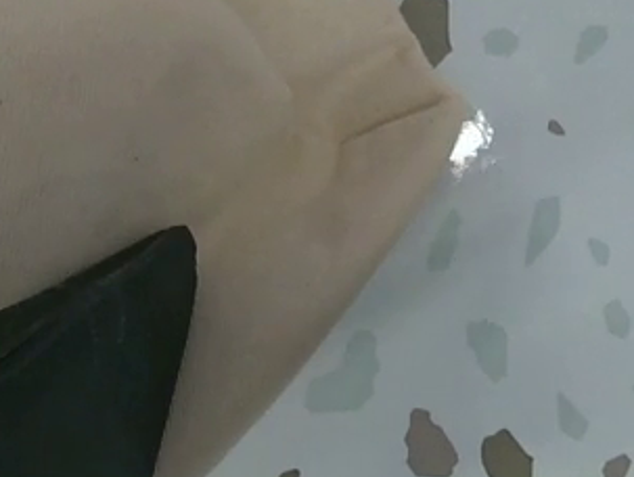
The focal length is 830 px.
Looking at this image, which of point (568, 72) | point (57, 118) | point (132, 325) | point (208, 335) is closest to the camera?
point (132, 325)

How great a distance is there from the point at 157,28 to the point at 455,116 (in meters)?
0.07

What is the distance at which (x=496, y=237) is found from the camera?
0.20 metres

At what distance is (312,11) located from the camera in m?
0.17

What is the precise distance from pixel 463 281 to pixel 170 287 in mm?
81

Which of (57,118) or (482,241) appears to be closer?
(57,118)

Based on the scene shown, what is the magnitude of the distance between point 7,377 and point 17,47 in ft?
0.23

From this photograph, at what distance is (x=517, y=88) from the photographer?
19.0 cm

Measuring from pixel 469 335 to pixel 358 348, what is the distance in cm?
2.8

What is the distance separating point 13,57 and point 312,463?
0.11 m

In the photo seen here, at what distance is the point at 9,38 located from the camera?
14.2 centimetres

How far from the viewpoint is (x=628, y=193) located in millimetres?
204

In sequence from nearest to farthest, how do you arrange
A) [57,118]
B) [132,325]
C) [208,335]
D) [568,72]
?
1. [132,325]
2. [57,118]
3. [208,335]
4. [568,72]

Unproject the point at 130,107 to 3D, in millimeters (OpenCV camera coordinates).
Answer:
(-33, -24, 154)

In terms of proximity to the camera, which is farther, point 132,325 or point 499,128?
point 499,128

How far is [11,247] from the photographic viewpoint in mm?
149

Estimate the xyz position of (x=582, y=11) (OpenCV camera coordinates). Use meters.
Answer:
(0.064, -0.055, 0.190)

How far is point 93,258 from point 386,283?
0.07 m

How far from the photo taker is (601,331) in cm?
21.1

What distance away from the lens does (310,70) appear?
0.17 meters

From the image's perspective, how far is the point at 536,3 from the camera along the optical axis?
186 millimetres

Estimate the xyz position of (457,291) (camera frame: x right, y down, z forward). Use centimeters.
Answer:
(3.4, 1.3, 19.8)

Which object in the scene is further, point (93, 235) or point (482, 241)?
point (482, 241)
